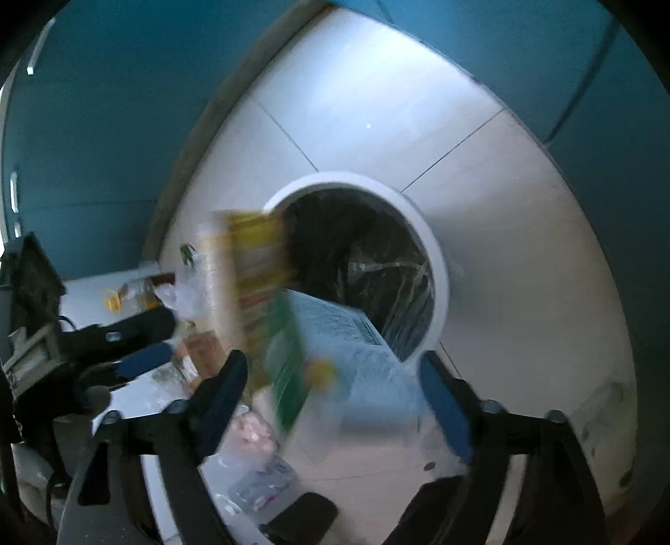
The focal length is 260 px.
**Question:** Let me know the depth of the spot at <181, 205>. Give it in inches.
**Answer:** About 32.5 inches.

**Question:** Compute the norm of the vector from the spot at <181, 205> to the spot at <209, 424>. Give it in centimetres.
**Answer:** Roughly 98.0 centimetres.

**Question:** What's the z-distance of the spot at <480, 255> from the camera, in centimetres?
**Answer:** The camera is 36.9 centimetres from the spot at <480, 255>.

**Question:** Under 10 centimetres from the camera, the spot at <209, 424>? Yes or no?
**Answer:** yes

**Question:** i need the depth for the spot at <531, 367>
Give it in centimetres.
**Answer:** That's 33.2 centimetres.

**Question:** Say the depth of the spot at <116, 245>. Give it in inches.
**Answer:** I'd estimate 28.0 inches.

